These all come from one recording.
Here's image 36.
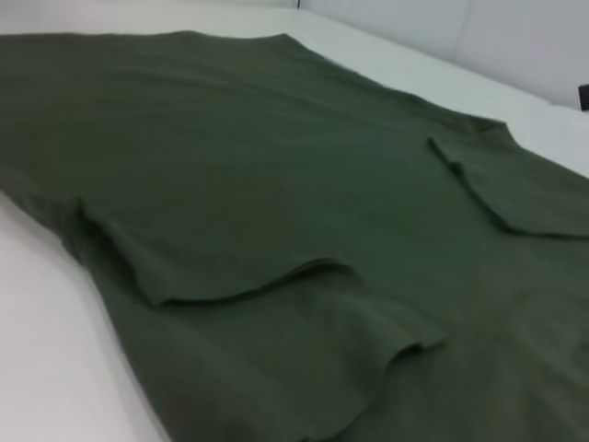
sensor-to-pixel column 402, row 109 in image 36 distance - 0.661m.
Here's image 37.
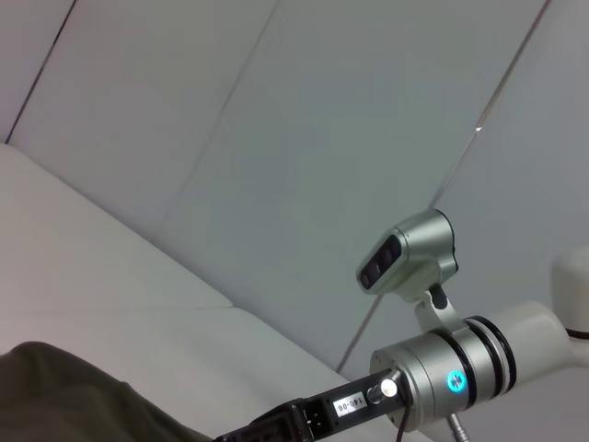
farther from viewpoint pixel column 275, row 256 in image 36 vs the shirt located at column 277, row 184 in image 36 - The shirt located at column 277, row 184 in image 36.
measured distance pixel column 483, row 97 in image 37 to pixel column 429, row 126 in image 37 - 0.082m.
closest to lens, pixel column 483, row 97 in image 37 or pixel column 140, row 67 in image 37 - Pixel column 483, row 97 in image 37.
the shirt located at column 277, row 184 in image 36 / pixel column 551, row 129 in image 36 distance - 0.452m.
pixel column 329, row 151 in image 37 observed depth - 0.875m.
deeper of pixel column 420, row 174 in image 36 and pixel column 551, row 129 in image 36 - Pixel column 551, row 129 in image 36.
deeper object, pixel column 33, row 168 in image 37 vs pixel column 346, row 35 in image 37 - Pixel column 33, row 168 in image 37.
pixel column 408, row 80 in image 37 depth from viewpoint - 0.837m.
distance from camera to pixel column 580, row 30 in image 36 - 0.823m.
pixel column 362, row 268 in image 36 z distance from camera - 0.339m.
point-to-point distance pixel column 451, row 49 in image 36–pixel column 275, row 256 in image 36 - 0.775m.
